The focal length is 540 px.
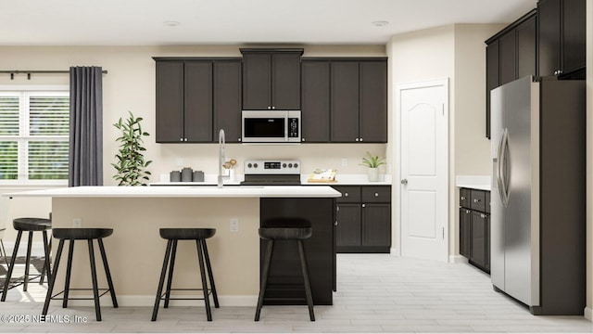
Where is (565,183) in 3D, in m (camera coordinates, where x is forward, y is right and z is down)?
(3.79, 1.89, 0.11)

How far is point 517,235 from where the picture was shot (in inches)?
158

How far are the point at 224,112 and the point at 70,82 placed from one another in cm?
203

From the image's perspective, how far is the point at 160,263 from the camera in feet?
13.5

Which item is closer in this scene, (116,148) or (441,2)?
(441,2)

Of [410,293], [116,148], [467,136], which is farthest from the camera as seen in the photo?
[116,148]

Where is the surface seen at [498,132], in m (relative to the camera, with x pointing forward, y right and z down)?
(4.38, 1.64, -0.28)

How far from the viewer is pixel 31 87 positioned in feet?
23.3

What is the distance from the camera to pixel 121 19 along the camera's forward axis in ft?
19.1

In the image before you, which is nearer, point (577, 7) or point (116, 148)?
point (577, 7)

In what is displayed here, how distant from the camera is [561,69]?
164 inches

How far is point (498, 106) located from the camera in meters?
4.39

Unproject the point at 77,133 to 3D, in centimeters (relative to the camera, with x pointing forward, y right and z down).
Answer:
(689, -279, -43)

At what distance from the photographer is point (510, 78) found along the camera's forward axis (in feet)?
17.4

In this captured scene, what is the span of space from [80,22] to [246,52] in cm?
193

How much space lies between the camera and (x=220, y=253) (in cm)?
413

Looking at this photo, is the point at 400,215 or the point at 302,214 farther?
the point at 400,215

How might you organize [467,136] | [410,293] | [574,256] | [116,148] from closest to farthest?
[574,256] → [410,293] → [467,136] → [116,148]

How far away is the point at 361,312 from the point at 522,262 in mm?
1227

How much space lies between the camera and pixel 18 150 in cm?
719

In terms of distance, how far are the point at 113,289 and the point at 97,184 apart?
312 centimetres

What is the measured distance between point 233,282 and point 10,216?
440cm

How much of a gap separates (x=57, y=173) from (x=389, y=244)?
4.44 metres
